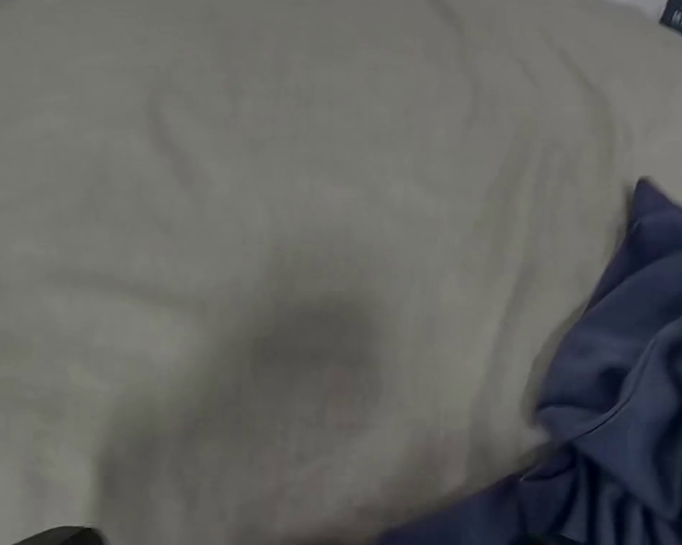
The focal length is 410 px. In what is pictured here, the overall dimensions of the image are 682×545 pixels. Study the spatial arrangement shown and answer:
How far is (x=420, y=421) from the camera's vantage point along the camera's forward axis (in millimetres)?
134

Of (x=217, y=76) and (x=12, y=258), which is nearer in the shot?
(x=12, y=258)

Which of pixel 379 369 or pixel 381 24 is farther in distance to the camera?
pixel 381 24

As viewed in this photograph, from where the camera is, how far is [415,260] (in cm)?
17.3

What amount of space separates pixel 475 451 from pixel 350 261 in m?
0.089

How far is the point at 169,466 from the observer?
119 millimetres

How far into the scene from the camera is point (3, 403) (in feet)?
0.402

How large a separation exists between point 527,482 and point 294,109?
22.1 centimetres

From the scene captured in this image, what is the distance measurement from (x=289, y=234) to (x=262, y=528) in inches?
4.62

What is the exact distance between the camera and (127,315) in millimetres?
149

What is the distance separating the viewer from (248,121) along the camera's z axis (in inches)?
8.76

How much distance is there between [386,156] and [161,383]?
154 mm

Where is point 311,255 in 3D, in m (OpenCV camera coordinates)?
(-0.012, -0.007, 0.171)

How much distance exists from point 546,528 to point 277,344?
0.390ft

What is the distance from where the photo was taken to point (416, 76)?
0.873ft

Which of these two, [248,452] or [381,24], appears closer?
[248,452]

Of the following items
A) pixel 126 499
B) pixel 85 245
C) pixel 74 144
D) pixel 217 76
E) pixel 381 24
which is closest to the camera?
pixel 126 499

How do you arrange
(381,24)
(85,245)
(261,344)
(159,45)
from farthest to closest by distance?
(381,24)
(159,45)
(85,245)
(261,344)

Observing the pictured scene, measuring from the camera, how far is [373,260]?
17.1 centimetres

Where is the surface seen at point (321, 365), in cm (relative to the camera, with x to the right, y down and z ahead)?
(-0.7, 3.3, 14.4)

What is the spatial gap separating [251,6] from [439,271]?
0.328 m

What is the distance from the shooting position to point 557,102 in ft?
0.898

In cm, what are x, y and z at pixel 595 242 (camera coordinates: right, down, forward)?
(13.4, -2.0, 19.2)
